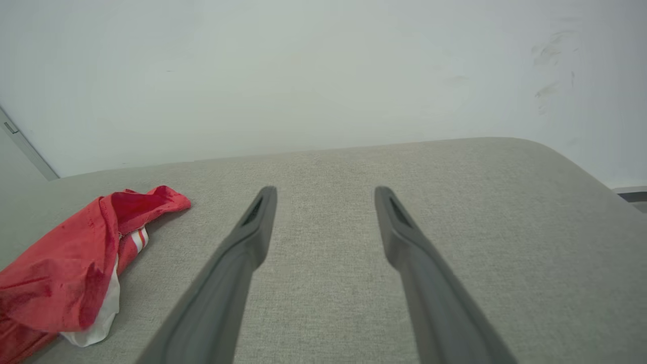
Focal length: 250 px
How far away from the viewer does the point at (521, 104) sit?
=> Close to 21.7 in.
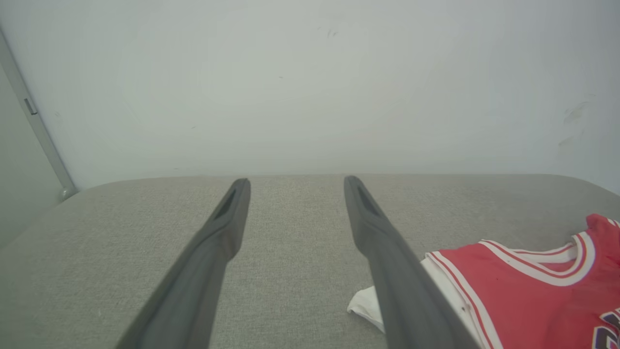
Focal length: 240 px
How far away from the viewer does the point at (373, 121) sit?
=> Close to 23.1 in.
